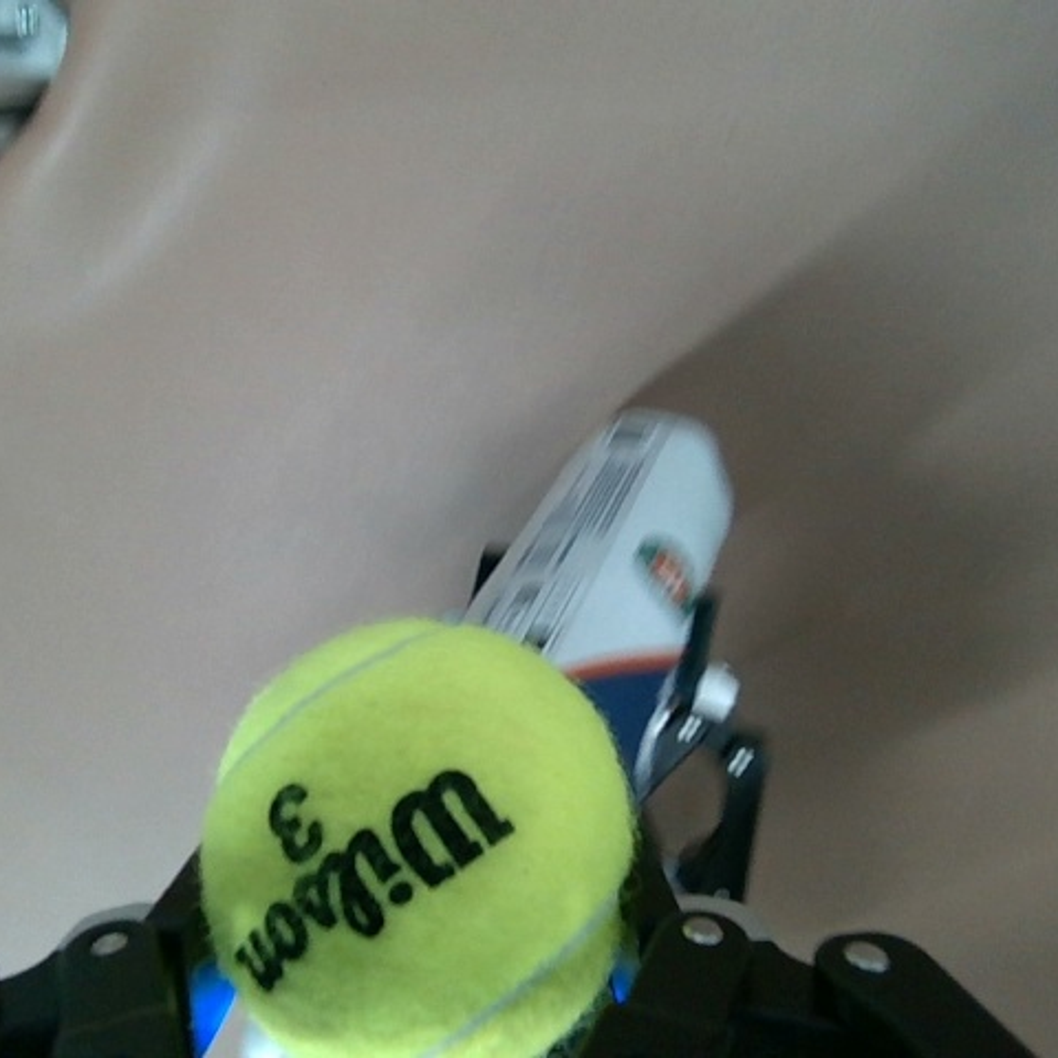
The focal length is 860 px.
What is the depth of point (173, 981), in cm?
11.4
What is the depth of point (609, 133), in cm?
32.8
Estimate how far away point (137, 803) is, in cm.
62.9
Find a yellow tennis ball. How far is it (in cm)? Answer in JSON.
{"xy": [419, 836], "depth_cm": 11.3}
